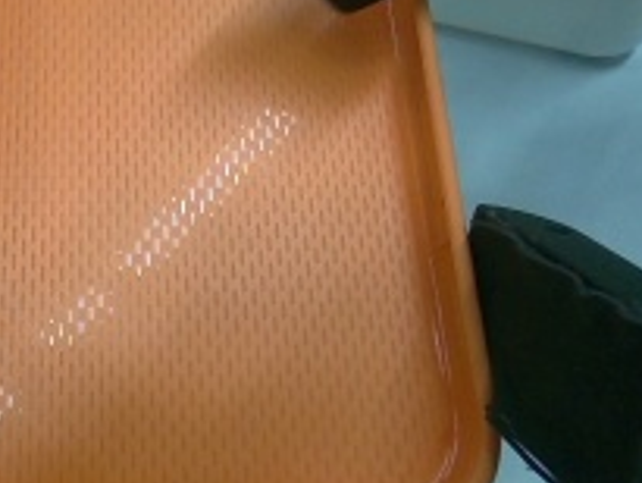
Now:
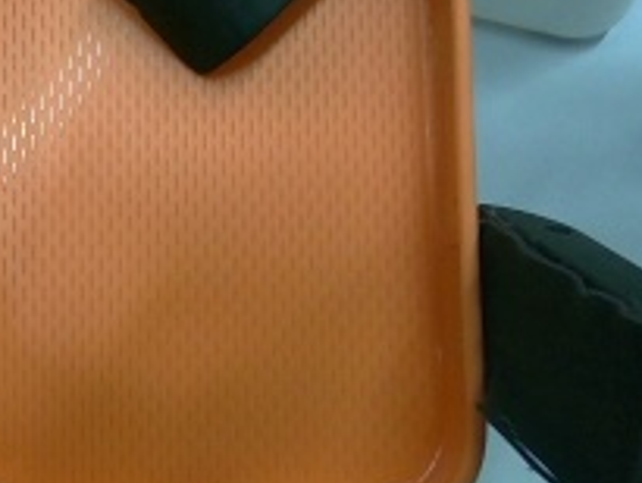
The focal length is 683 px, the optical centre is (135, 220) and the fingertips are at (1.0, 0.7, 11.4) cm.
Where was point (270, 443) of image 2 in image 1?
[280, 453]
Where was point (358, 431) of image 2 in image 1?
[368, 438]
